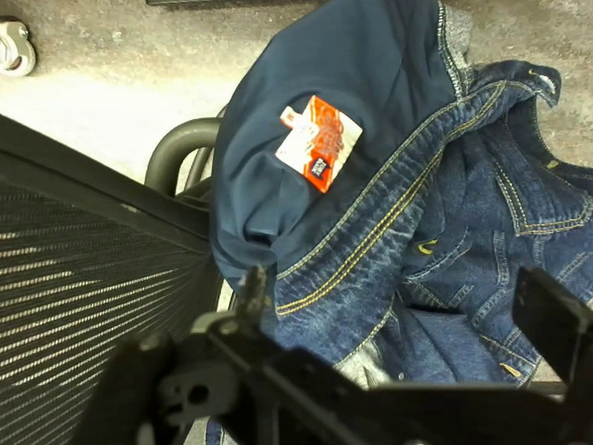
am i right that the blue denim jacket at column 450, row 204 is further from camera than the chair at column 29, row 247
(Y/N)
Y

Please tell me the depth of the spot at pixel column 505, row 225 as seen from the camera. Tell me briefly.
Estimated at 32.5 cm.

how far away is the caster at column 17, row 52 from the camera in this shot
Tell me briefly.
Close to 96.5 cm.

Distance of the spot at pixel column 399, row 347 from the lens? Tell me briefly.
Close to 53.0 cm.

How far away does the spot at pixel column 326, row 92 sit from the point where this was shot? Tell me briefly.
26.7 cm, roughly.

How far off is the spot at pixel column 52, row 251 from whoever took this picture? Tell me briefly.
About 26.4 cm from the camera.

